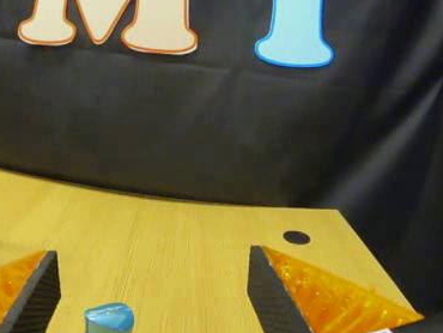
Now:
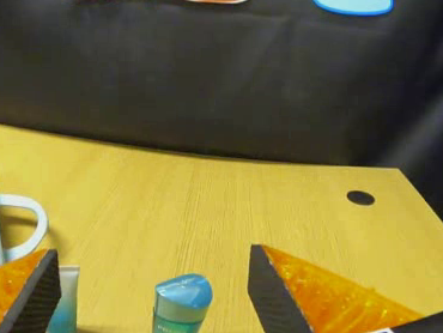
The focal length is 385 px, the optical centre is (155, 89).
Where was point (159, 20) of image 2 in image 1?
[108, 69]
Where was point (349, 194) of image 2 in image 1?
[285, 234]
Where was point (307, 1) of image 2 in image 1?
[249, 54]
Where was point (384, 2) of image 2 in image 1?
[325, 55]
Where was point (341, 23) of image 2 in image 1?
[282, 74]
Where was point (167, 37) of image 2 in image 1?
[115, 85]
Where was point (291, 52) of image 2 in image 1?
[232, 100]
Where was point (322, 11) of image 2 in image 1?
[264, 63]
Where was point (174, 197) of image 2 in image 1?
[116, 234]
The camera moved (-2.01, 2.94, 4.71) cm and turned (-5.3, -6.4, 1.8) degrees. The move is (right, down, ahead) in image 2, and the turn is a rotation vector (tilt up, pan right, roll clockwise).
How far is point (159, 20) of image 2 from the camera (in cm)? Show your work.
Match in image 1: (108, 69)
Lens distortion: too large to triangulate
Estimated depth ≈ 71.5 cm
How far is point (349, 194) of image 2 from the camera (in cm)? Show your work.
Match in image 1: (285, 234)
Lens distortion: too large to triangulate
Estimated depth ≈ 61.3 cm
